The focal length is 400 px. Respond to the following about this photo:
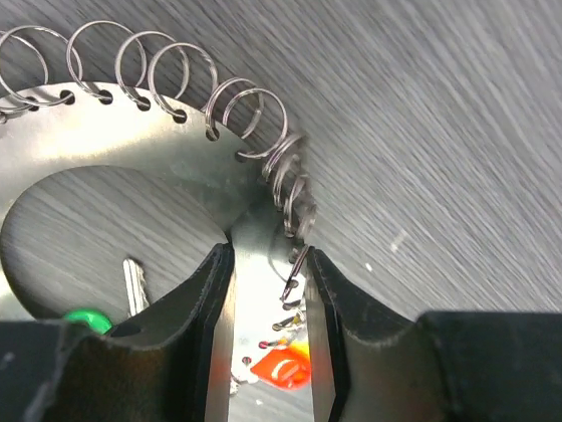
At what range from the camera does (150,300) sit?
0.169m

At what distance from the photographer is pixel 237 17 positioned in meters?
0.120

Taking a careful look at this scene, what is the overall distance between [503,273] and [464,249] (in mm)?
31

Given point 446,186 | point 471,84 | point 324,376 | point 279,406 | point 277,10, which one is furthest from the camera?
point 279,406

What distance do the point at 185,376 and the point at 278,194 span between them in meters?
0.099

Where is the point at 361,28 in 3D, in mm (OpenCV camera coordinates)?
(26, -59, 127)

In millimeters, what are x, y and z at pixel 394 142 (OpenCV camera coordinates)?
(43, -26, 149)

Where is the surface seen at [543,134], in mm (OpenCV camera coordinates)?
(106, -31, 158)

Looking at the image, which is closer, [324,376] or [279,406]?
[324,376]

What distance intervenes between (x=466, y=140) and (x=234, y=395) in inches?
6.63

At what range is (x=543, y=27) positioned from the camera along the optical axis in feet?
0.446

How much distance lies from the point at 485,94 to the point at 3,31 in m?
0.161

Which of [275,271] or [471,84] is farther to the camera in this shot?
[275,271]

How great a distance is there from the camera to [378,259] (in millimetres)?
177

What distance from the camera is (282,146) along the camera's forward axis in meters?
0.143

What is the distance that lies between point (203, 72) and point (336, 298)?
8.3 cm

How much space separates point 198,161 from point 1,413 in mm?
115

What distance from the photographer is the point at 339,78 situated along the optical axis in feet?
0.440

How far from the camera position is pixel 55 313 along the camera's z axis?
165mm

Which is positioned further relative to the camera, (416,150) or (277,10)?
(416,150)

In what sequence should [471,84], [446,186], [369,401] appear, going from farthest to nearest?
1. [446,186]
2. [471,84]
3. [369,401]

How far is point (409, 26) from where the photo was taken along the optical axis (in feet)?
0.423

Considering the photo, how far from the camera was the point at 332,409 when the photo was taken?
2.84 inches
